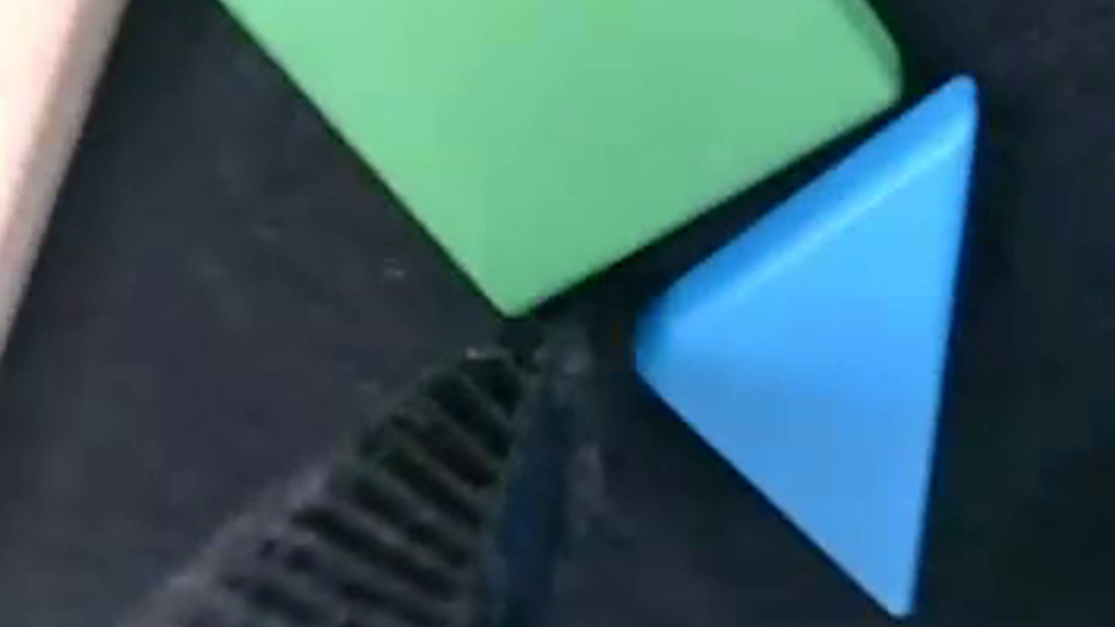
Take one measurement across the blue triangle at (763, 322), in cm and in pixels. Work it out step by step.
Physical size ≈ 2.6 cm
Edges: (653, 307), (949, 348)
Size in the image = √((949 - 653)² + (348 - 307)²) = 299 px
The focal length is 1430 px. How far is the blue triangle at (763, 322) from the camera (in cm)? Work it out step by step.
Distance = focal length × physical size / size in the image = 1430 × 2.6 / 299 = 12.4 cm
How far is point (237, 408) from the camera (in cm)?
13.7
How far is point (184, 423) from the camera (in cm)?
13.9
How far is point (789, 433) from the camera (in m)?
0.127
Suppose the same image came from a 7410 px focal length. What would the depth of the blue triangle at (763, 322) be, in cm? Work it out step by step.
Distance = focal length × physical size / size in the image = 7410 × 2.6 / 299 = 64.4 cm
